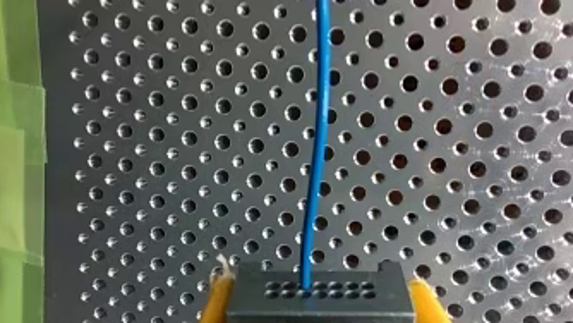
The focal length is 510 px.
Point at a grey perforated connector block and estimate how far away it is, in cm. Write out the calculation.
Location: (352, 313)
Edges: (228, 306), (410, 304)
Span in pixels = sqrt((410 - 228)^2 + (306 - 304)^2) = 182 px
Real span: about 3.8 cm
Depth = focal length * real span / span in pixels = 510 * 3.8 / 182 = 10.6 cm
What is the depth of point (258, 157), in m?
0.292
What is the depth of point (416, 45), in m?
0.269
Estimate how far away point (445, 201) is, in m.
0.277
